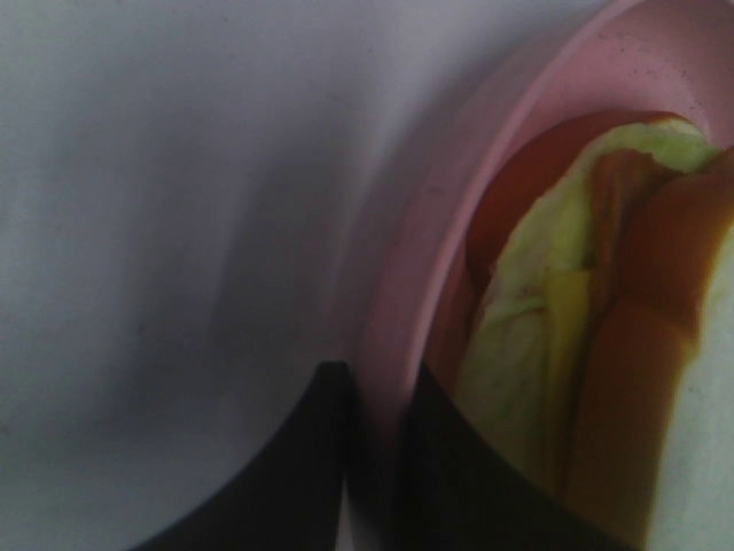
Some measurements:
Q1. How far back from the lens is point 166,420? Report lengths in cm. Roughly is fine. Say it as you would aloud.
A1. thirteen centimetres

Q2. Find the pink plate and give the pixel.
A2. 458,195

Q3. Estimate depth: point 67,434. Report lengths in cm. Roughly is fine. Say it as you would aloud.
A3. twelve centimetres

